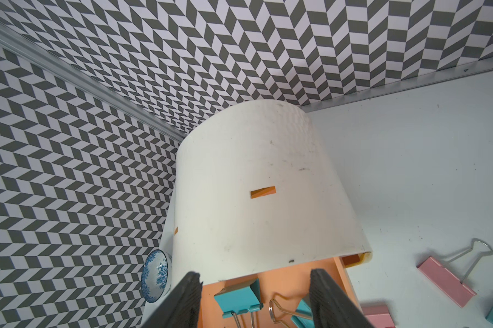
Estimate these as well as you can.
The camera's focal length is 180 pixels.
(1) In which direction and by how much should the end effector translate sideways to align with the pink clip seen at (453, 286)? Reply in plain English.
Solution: For the pink clip seen at (453, 286): 261 mm to the right.
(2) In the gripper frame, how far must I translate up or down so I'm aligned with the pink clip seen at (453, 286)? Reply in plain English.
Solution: 135 mm down in the tool frame.
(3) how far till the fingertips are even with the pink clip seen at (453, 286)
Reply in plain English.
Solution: That'd be 83 mm.
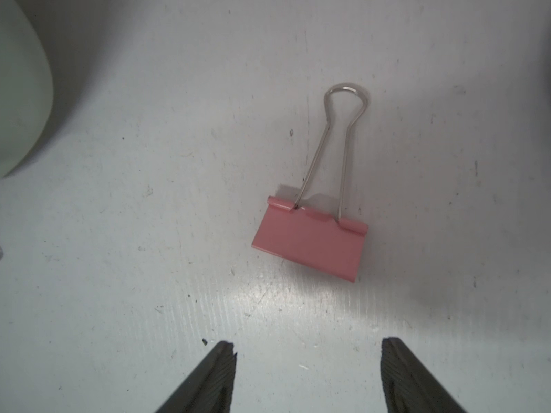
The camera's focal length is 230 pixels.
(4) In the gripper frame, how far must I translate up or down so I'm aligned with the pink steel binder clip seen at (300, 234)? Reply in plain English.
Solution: 31 mm up in the tool frame.
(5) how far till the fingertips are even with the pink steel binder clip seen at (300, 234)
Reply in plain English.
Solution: That'd be 32 mm.
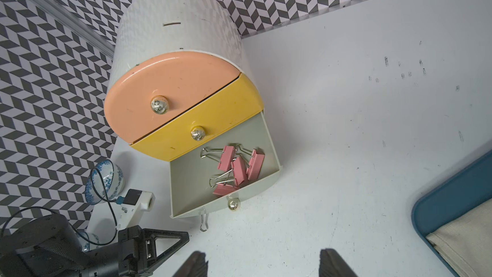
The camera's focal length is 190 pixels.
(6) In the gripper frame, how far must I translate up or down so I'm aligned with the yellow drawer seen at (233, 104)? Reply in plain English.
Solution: 7 mm up in the tool frame.
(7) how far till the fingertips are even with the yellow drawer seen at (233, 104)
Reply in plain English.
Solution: That'd be 234 mm.
